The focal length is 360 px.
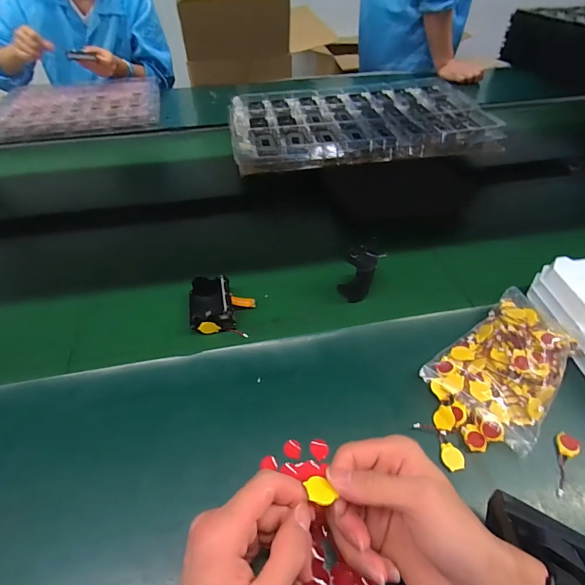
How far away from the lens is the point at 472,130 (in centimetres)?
68.2

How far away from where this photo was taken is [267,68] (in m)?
1.075

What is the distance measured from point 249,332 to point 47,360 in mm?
237

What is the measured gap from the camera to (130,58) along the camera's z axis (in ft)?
3.564

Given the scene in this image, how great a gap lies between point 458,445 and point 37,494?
389mm

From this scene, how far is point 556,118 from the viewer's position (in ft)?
3.871

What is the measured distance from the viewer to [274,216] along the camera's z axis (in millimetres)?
633

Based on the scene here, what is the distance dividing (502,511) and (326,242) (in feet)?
1.386

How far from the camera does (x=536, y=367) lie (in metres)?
0.361

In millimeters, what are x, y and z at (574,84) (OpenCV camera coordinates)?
(880, -649, 1129)

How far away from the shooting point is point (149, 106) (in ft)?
2.786

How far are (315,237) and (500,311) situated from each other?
29.2 centimetres

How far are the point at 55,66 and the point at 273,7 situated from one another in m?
0.641

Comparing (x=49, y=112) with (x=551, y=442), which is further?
(x=49, y=112)

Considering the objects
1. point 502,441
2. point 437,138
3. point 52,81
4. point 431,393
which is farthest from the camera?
point 52,81

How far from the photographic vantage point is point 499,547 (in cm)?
23.4

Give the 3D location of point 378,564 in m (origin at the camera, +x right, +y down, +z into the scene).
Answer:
(0.054, 0.171, 0.227)

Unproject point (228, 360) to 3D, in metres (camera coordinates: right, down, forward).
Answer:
(-0.070, 0.074, 0.395)

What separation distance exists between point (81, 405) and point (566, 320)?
0.531 meters

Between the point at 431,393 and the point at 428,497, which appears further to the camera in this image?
the point at 431,393

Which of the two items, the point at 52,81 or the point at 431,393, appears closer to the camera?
the point at 431,393

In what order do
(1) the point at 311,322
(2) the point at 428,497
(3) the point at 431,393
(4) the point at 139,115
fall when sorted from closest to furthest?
(2) the point at 428,497, (3) the point at 431,393, (1) the point at 311,322, (4) the point at 139,115

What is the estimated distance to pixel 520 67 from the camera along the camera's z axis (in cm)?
121.1
